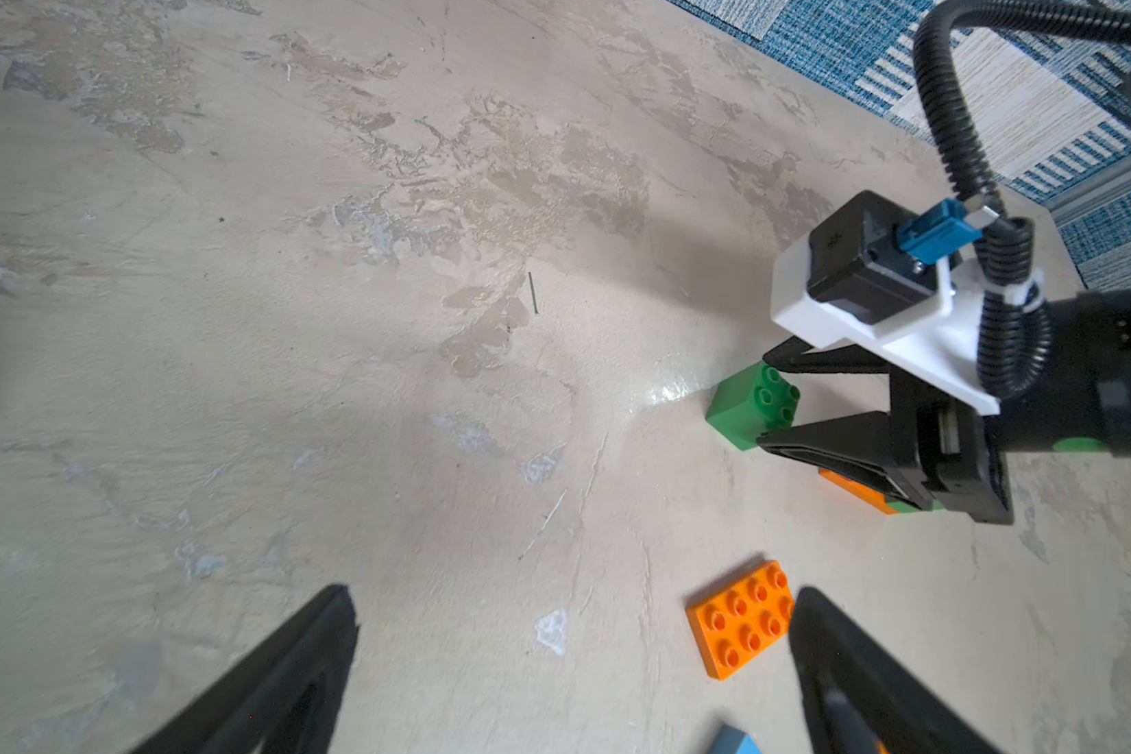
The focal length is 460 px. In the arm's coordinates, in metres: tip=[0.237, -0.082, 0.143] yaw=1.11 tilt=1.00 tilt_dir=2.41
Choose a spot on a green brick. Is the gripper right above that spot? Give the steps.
Green brick: pixel (755, 401)
Going straight down, the gripper lands at: (462, 606)
Offset right in the image ≈ 0.147 m
Offset up in the image ≈ 0.096 m
Image right, in the arm's axes = (cos(yaw), sin(yaw)) = (cos(1.11), sin(1.11)) = (0.445, 0.896)
Image up, in the arm's axes = (-sin(yaw), cos(yaw)) = (-0.896, 0.445)
Move = offset right * image right + offset up * image up = 0.147 * (0.445, 0.896) + 0.096 * (-0.896, 0.445) = (-0.021, 0.174) m
New position = tip + move = (0.237, -0.082) + (-0.021, 0.174) = (0.216, 0.092) m
Length of the move = sqrt((-0.021)^2 + 0.174^2) = 0.175 m
Lined up (within 0.02 m)? 0.175 >= 0.02, so no
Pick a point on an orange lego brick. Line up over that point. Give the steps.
Orange lego brick: pixel (742, 617)
Going straight down, the gripper lands at: (462, 606)
Offset right in the image ≈ 0.141 m
Offset up in the image ≈ -0.006 m
Image right, in the arm's axes = (cos(yaw), sin(yaw)) = (cos(1.11), sin(1.11)) = (0.445, 0.896)
Image up, in the arm's axes = (-sin(yaw), cos(yaw)) = (-0.896, 0.445)
Move = offset right * image right + offset up * image up = 0.141 * (0.445, 0.896) + (-0.006) * (-0.896, 0.445) = (0.068, 0.124) m
New position = tip + move = (0.237, -0.082) + (0.068, 0.124) = (0.305, 0.042) m
Length of the move = sqrt(0.068^2 + 0.124^2) = 0.141 m
Lined up to begin with (within 0.02 m)? 0.141 >= 0.02, so no
